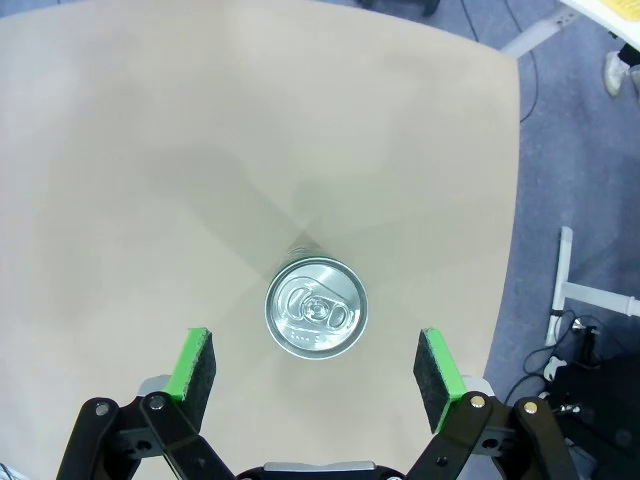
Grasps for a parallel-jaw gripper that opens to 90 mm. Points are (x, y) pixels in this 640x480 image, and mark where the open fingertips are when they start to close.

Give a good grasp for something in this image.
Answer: [[254, 327], [368, 270]]

